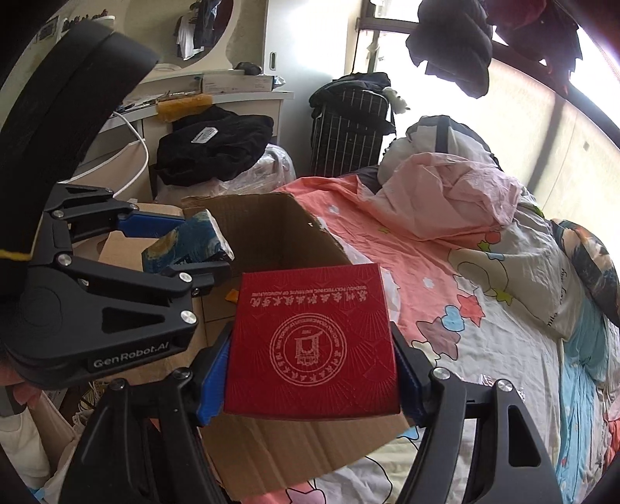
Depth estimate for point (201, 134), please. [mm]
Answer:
The distance between the lens and point (201, 134) is 420 millimeters.
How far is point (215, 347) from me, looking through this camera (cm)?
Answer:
From the lens, point (215, 347) is about 9.1 centimeters away.
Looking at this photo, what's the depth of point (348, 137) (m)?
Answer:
From the viewpoint of this photo, point (348, 137) is 0.864 meters away.
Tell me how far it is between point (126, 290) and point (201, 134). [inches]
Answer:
Between point (126, 290) and point (201, 134), the distance is 18.7 inches.
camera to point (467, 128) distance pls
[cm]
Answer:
Seen from the camera, point (467, 128) lies at a depth of 52.7 centimeters.
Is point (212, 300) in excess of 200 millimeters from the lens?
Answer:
Yes
